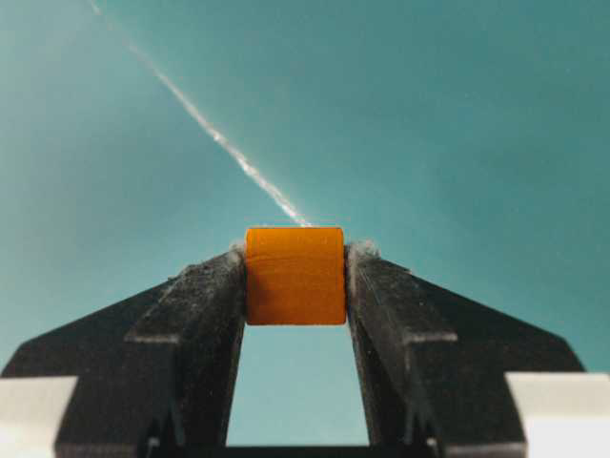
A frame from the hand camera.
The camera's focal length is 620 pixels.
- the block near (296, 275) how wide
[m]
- 0.023 m
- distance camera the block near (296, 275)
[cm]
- 14.1 cm
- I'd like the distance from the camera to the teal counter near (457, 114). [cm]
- 31.7 cm
